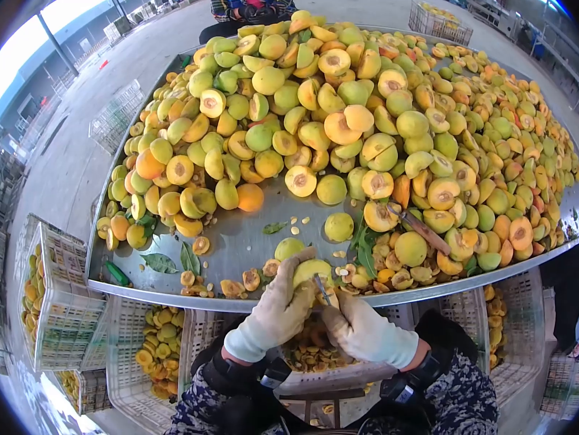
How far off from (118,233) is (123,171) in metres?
0.193

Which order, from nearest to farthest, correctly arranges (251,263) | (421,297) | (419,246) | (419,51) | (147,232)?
(421,297) < (419,246) < (251,263) < (147,232) < (419,51)

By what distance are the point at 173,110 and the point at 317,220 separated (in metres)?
0.405

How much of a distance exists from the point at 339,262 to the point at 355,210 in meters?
0.110

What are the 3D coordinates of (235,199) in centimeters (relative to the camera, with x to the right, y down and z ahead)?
(-10.5, -3.5, 42.2)

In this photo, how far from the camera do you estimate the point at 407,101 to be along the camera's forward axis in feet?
1.123

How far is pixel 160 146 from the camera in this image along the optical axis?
0.387 m

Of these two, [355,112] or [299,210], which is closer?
[355,112]

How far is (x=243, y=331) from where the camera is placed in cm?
23.9

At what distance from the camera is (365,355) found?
21.3 centimetres

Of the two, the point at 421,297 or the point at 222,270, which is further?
the point at 222,270

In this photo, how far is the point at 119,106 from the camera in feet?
3.594

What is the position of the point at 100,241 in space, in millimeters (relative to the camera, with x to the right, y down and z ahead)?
(-553, 69, 470)

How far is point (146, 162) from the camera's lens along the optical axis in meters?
0.392

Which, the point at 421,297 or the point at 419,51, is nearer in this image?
the point at 421,297

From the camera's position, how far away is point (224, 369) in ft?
0.741

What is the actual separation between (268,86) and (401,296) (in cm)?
45.0

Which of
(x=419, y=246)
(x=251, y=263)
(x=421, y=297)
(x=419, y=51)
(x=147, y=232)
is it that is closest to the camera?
(x=421, y=297)

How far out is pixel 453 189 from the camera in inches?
12.99

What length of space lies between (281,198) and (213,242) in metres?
0.166

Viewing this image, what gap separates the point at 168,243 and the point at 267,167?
27.9cm

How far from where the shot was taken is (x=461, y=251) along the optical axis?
315 mm

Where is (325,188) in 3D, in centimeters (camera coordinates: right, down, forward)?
(6.8, -5.6, 41.6)
